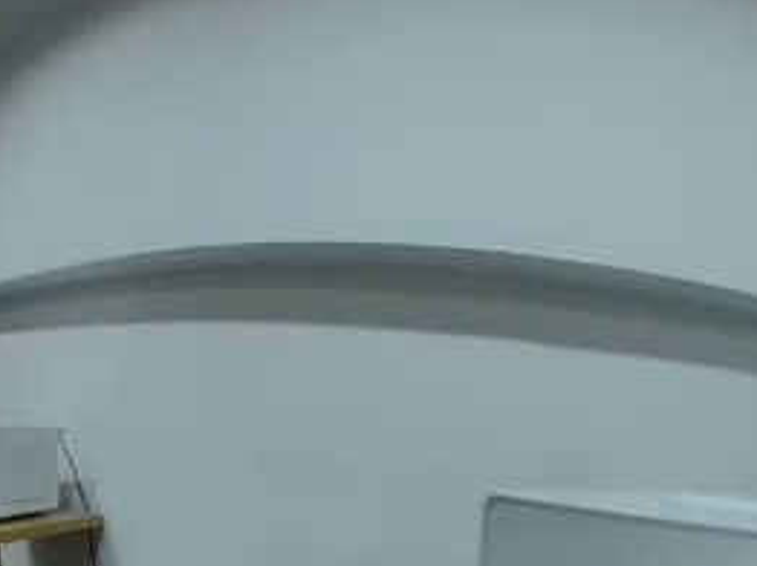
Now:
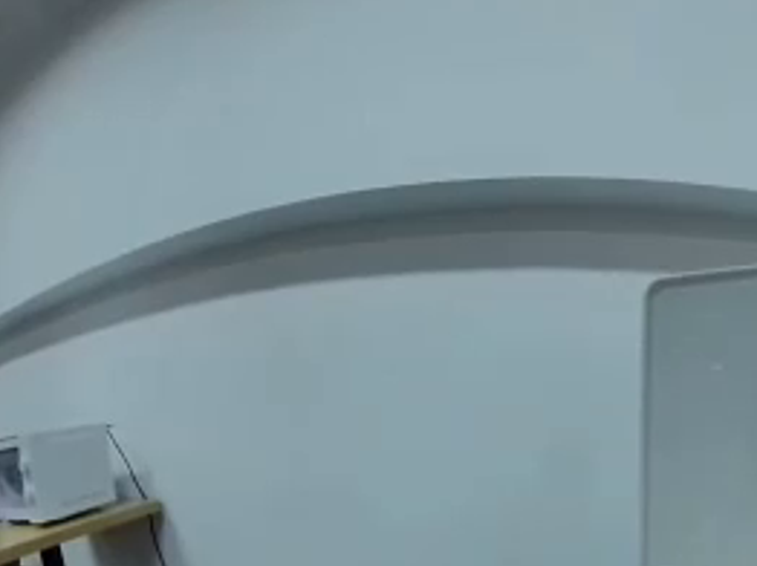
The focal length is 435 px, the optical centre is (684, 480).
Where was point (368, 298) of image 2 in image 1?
[328, 347]
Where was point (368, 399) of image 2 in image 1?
[316, 448]
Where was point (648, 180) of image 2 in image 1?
[607, 266]
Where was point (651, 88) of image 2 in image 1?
[621, 174]
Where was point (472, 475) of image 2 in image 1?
[410, 535]
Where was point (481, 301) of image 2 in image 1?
[436, 365]
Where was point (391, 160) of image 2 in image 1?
[365, 216]
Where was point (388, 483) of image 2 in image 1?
[327, 534]
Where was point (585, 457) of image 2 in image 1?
hidden
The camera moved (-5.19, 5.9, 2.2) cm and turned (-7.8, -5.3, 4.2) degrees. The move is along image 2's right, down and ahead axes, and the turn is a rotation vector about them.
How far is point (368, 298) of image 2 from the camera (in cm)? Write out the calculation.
Match in image 1: (328, 347)
Lens distortion: too large to triangulate
Depth by eye: about 91.4 cm
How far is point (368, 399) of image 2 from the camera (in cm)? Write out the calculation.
Match in image 1: (316, 448)
Lens distortion: too large to triangulate
Depth by eye: about 94.9 cm
